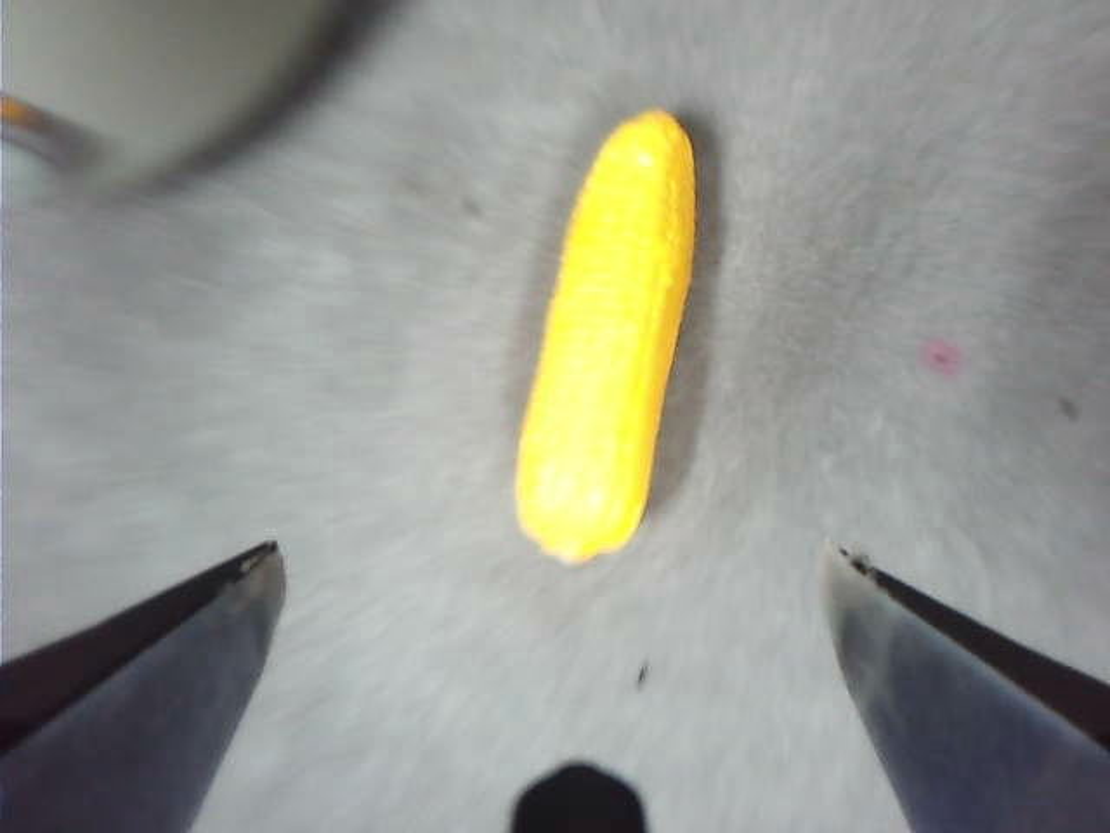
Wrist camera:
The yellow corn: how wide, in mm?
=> ~39 millimetres
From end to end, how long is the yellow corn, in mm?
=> ~139 millimetres
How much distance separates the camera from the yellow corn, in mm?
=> ~227 millimetres
